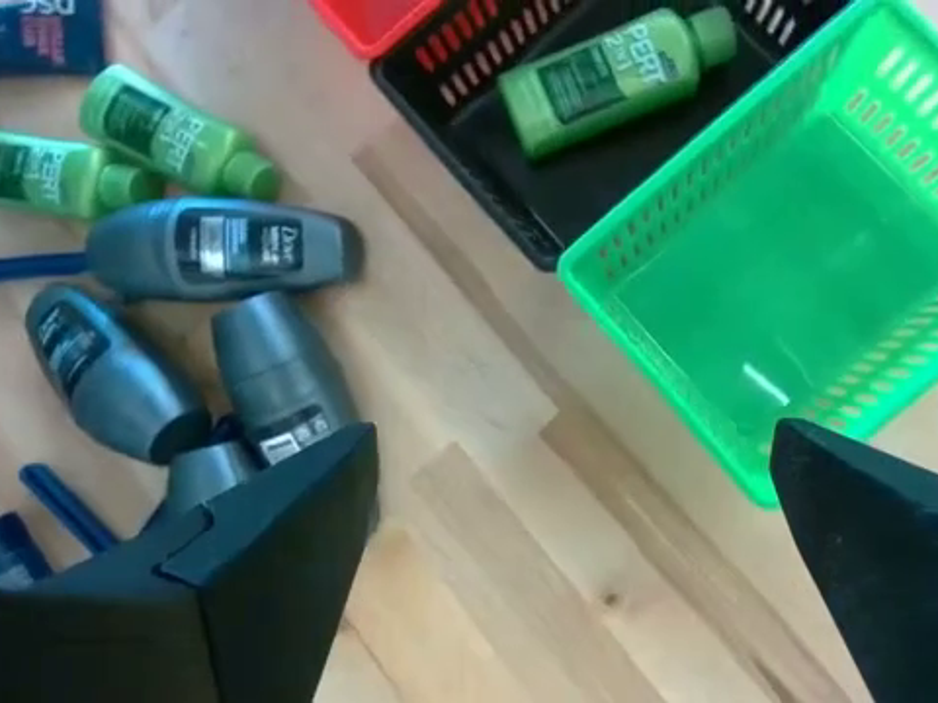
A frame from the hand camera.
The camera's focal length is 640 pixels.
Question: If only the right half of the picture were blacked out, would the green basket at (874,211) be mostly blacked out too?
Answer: yes

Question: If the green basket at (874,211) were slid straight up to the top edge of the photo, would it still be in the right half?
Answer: yes

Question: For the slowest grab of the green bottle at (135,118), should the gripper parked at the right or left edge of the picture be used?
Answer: right

